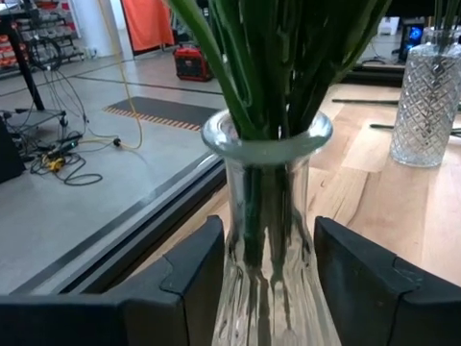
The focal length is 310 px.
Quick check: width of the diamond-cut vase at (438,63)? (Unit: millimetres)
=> About 55 mm.
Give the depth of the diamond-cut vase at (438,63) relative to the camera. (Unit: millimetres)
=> Roughly 284 mm.
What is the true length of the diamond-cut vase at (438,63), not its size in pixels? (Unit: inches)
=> 5.1 in end to end.
